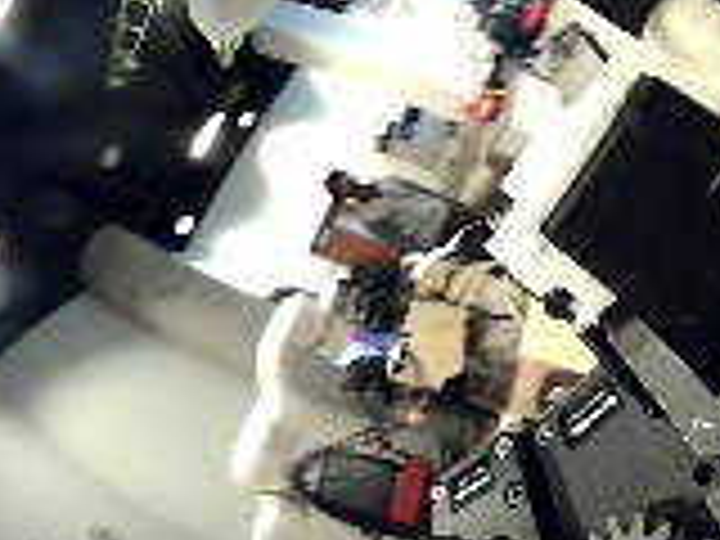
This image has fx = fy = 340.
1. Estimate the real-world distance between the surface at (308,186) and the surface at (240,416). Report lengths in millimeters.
approximately 3226 mm
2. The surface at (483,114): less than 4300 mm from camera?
yes
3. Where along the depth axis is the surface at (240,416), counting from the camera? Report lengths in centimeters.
approximately 227.7 cm
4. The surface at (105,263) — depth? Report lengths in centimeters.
approximately 255.9 cm
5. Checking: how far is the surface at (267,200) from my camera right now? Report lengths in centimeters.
approximately 461.1 cm
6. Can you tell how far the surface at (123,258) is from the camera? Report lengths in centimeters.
approximately 258.9 cm
